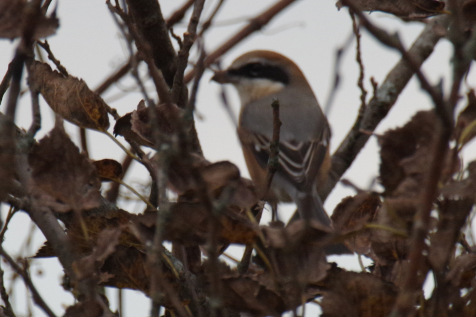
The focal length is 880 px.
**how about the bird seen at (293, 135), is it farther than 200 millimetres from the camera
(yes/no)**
yes

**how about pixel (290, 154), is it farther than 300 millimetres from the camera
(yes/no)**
yes

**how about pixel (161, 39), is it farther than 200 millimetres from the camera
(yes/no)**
yes

